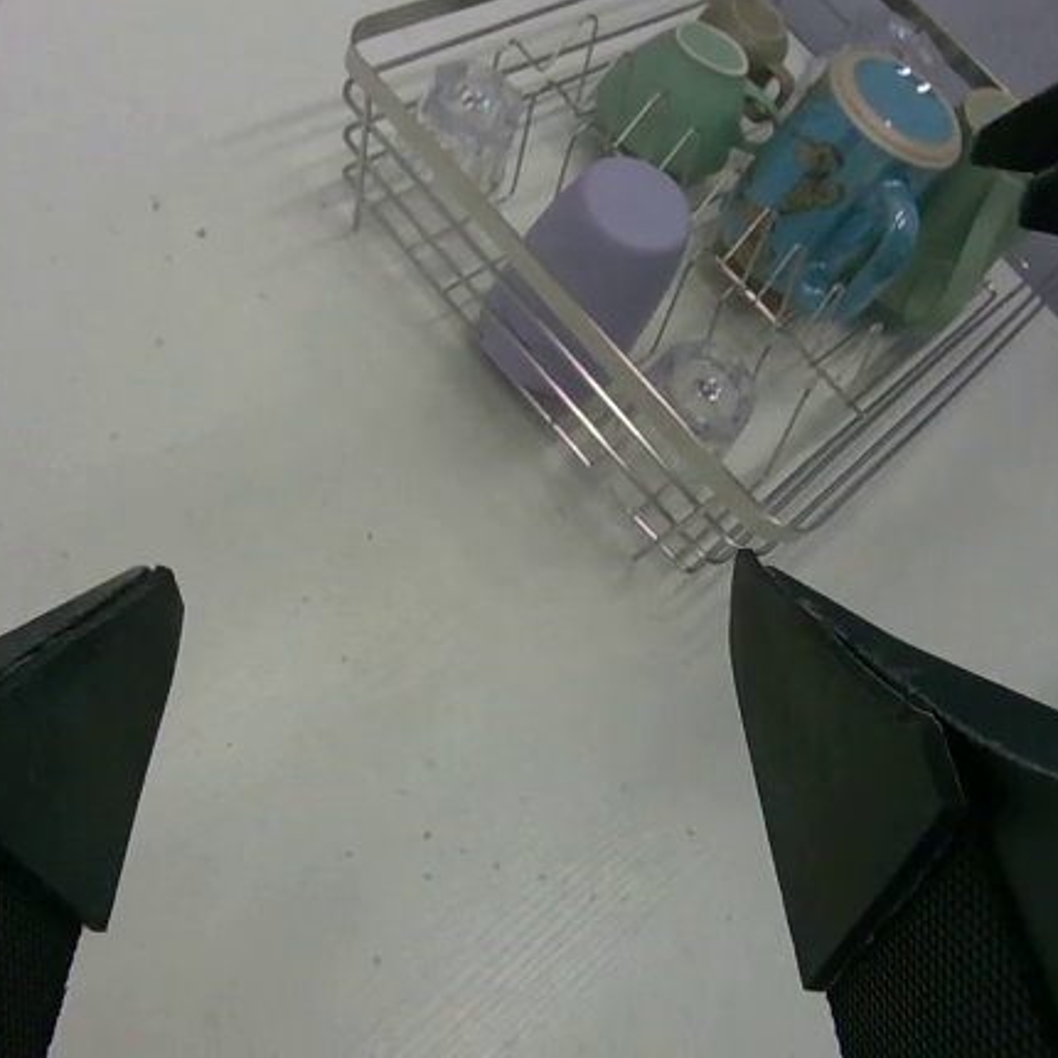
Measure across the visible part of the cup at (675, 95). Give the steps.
Actual size ≈ 8.6 cm
Edge pixels: (645, 42), (717, 168)
Size in pixels = √((717 − 645)² + (168 − 42)²) = 145 px
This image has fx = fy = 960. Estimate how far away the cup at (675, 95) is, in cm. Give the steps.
Distance = focal length × actual size ÷ size in pixels = 960 × 8.6 ÷ 145 = 56.9 cm
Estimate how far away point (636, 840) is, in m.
0.422
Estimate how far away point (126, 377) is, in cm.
43.9
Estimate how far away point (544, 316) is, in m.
0.461
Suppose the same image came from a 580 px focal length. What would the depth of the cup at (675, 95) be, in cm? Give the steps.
Distance = focal length × actual size ÷ size in pixels = 580 × 8.6 ÷ 145 = 34.4 cm
